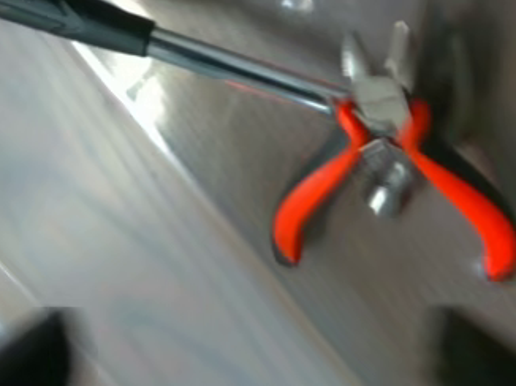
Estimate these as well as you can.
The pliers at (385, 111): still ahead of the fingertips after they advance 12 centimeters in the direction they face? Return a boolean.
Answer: False
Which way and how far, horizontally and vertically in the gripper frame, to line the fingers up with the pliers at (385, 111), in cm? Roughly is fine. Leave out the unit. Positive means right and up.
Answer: [4, 2]
